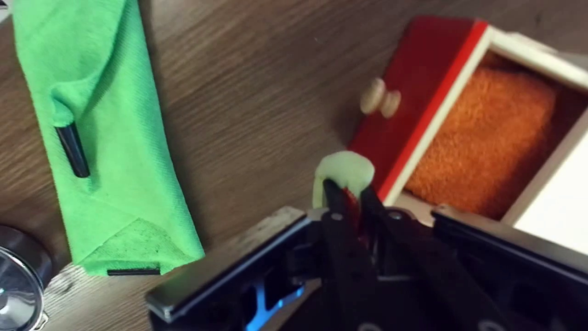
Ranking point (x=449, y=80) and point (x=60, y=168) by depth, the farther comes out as point (x=60, y=168).
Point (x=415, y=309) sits 8.3 cm from the camera.
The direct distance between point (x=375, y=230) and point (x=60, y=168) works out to 26.6 cm.
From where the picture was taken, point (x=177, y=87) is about 26.0 cm away.
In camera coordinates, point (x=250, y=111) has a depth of 27.2 cm.
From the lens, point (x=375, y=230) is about 13.1 cm away.
